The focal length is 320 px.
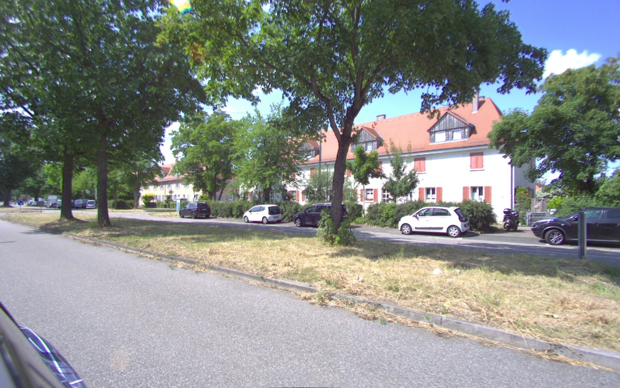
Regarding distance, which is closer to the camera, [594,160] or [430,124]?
[594,160]

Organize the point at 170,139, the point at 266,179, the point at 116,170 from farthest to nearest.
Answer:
the point at 170,139, the point at 266,179, the point at 116,170

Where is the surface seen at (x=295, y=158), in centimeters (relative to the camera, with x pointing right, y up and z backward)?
(-88, 305, -2984)

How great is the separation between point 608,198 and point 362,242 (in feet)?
44.1

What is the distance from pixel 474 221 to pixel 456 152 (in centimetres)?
1265

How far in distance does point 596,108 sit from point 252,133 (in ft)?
73.4

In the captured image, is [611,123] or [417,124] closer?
[611,123]

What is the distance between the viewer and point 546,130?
618 inches

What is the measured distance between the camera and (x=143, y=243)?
386 inches

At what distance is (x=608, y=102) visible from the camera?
1540 centimetres

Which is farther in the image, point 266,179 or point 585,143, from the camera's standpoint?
point 266,179

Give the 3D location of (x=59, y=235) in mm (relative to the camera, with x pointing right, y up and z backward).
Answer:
(-10925, -1820, -14303)

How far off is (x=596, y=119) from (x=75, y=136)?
23210 millimetres

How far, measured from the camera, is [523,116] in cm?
1717

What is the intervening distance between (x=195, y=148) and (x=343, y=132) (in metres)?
33.9

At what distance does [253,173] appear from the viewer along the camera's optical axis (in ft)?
97.2

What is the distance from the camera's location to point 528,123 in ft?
53.2

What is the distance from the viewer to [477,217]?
57.9 feet

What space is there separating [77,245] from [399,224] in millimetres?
14999

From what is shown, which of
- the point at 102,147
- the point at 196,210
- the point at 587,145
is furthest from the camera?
the point at 196,210

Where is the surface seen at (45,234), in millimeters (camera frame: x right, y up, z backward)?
(-12049, -1861, -14939)

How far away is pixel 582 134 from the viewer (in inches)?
585

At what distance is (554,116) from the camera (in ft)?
50.1
